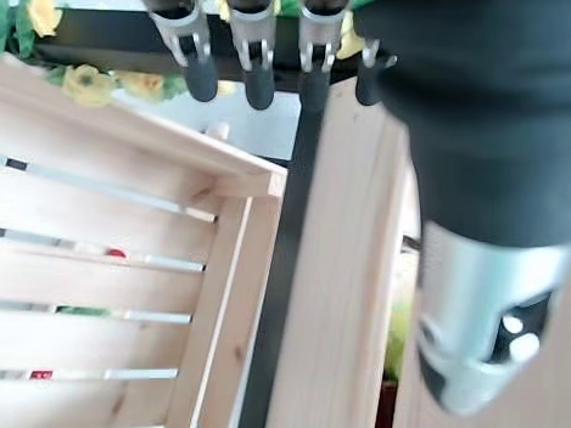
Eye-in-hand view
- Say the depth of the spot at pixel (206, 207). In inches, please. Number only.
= 19.2
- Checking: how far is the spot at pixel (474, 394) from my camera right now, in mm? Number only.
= 78
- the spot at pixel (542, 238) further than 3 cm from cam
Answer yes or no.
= yes
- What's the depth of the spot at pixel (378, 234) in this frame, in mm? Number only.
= 150
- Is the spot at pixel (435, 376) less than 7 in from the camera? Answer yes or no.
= yes
